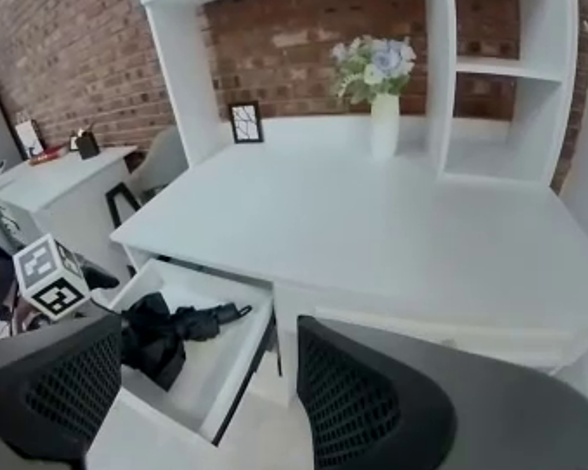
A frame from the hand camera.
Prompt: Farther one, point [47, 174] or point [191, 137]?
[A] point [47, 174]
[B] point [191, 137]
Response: [A] point [47, 174]

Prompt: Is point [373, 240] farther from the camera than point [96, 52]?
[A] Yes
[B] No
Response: [B] No

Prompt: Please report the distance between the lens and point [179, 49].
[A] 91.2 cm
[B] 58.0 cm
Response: [B] 58.0 cm

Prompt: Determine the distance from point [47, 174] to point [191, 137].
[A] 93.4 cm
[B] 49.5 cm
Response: [A] 93.4 cm

